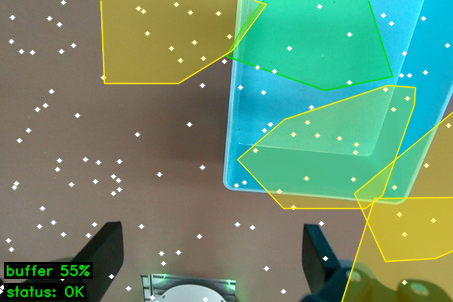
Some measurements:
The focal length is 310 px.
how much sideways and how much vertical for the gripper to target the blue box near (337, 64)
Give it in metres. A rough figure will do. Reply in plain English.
To aim the arm at the blue box near (337, 64), jog it 0.15 m to the right and 0.11 m up.

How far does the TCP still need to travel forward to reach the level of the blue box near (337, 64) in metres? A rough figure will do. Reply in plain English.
The axial distance from the jaws to the blue box near (337, 64) is 0.27 m.

